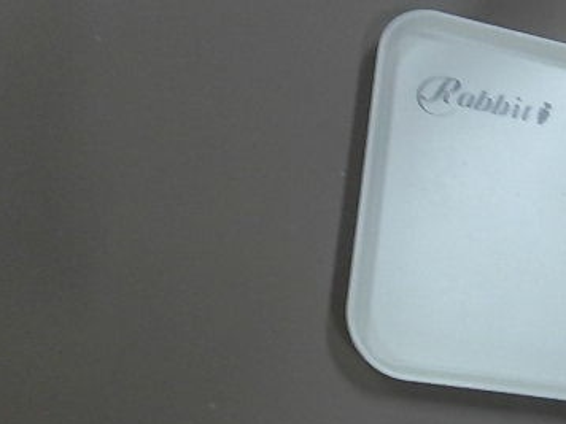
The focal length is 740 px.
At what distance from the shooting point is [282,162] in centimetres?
39.9

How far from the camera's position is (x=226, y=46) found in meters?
0.415

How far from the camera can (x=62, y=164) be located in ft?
1.240

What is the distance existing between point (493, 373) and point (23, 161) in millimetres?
261

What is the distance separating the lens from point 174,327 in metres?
0.362

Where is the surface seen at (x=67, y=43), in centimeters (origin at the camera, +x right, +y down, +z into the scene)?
(-11.0, -8.7, 39.9)

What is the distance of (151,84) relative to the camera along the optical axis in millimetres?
400

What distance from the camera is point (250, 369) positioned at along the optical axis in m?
0.362

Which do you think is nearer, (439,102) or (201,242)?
(201,242)

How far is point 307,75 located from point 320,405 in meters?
0.182

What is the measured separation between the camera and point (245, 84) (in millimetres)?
410

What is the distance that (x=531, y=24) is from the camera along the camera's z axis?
18.15 inches

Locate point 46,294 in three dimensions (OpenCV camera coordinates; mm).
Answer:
(-109, 39, 357)

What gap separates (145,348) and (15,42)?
0.558 ft

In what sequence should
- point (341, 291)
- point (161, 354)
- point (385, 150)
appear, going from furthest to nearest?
point (385, 150) > point (341, 291) > point (161, 354)

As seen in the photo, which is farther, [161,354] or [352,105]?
[352,105]

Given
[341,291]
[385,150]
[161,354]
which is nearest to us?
[161,354]

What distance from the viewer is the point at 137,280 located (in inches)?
14.41

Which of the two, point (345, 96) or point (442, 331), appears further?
point (345, 96)

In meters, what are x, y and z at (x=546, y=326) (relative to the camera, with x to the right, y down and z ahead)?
(0.146, 0.064, 0.396)

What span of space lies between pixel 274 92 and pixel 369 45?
0.068 metres

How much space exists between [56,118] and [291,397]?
0.182m

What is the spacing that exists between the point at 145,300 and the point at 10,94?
4.86 inches
